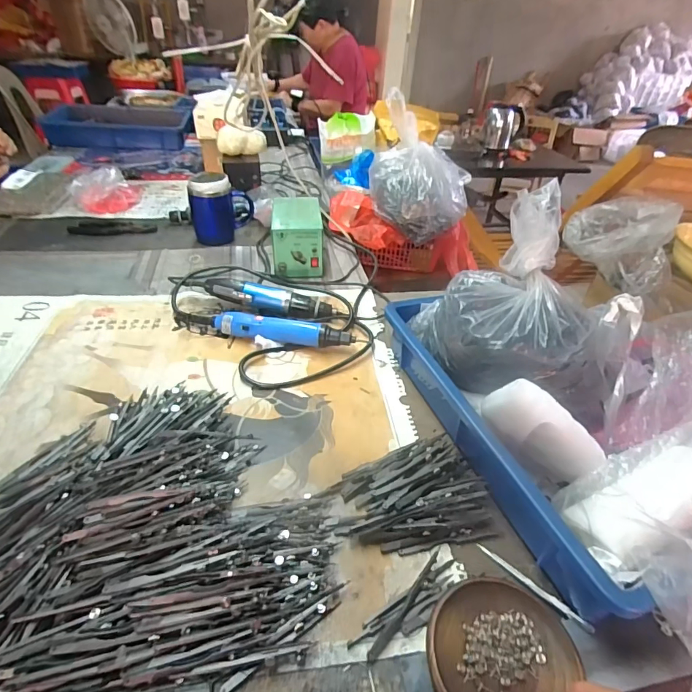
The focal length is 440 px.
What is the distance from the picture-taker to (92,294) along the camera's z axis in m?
0.730

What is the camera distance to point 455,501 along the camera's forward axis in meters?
0.434

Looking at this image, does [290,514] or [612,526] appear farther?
[290,514]

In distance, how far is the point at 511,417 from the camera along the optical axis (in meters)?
0.413

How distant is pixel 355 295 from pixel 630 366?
42.5cm

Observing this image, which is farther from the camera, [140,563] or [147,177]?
[147,177]

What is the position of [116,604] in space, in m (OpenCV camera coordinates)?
(-0.183, 0.206, 0.348)

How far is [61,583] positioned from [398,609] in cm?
28.1

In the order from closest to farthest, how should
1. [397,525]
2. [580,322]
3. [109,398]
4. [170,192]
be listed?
[397,525] → [580,322] → [109,398] → [170,192]

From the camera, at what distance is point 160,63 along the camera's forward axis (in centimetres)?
193.5

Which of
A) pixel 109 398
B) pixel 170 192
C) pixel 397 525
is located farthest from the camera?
pixel 170 192

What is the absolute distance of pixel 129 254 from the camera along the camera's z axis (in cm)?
84.6

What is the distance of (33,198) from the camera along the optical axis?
0.948 m

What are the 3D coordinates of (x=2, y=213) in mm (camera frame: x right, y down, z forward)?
(-708, -273, 901)

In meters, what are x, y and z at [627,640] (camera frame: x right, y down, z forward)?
(0.233, 0.244, 0.362)

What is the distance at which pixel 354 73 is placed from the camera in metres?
1.866

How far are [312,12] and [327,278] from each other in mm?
1531

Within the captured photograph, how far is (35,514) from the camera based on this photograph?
39.3 centimetres

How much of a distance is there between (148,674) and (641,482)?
0.414 meters

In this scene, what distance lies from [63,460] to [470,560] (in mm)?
422

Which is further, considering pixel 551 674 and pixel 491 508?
pixel 491 508

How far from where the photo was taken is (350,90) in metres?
1.898

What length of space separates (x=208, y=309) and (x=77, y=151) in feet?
3.128
